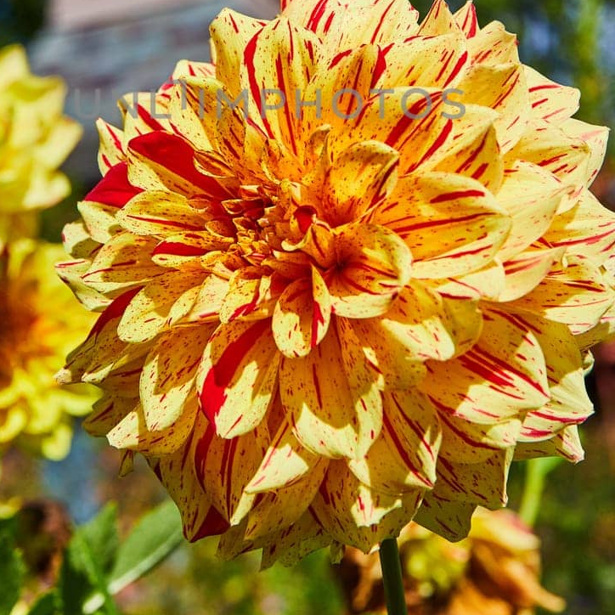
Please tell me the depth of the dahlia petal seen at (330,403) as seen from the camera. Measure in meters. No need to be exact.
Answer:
0.48 m
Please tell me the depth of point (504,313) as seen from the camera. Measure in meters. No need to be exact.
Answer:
0.48 m
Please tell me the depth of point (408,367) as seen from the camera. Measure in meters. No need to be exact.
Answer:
0.46 m
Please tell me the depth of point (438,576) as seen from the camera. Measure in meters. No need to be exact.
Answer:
0.75 m
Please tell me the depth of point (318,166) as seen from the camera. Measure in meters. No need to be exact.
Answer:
0.50 m
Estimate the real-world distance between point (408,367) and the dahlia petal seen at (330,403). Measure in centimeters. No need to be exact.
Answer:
3 cm
